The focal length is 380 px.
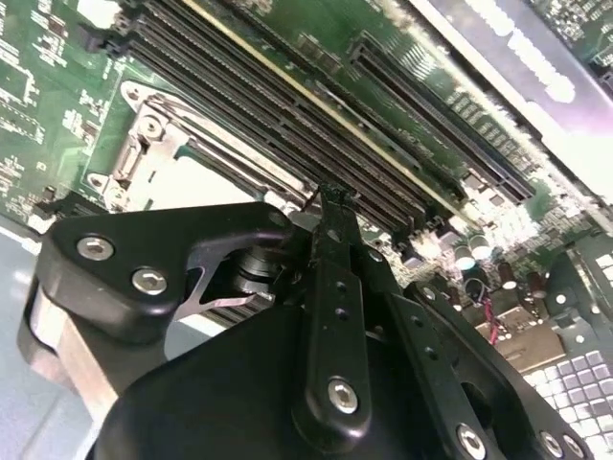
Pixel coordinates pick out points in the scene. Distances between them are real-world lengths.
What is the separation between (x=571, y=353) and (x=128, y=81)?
217 mm

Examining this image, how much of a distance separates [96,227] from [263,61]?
3.38 inches

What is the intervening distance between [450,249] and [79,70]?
0.579 feet

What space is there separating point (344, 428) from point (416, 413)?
0.77 inches

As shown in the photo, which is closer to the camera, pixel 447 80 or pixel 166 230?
pixel 166 230

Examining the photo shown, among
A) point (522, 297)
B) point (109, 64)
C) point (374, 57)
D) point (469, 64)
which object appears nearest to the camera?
point (469, 64)

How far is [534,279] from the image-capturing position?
7.15 inches

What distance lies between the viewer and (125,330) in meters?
0.07

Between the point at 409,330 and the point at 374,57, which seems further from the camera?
the point at 374,57

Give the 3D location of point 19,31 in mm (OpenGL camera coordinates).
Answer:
(-106, 73, -140)

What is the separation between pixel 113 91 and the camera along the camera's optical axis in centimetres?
15.1

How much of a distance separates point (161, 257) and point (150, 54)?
9.5cm

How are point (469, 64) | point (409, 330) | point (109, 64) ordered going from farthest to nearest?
point (109, 64) → point (409, 330) → point (469, 64)

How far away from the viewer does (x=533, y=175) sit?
0.494ft

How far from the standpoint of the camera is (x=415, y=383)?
73 mm

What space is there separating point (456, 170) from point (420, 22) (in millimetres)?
103

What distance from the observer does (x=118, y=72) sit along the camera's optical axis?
0.14m

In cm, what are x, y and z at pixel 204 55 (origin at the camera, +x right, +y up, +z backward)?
(-3.6, 6.2, -13.5)

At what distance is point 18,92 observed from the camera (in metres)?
0.16

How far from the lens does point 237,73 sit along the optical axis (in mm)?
138

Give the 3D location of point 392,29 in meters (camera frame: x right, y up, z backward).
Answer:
(0.029, 0.065, -0.124)

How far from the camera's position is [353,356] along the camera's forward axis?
2.82 inches
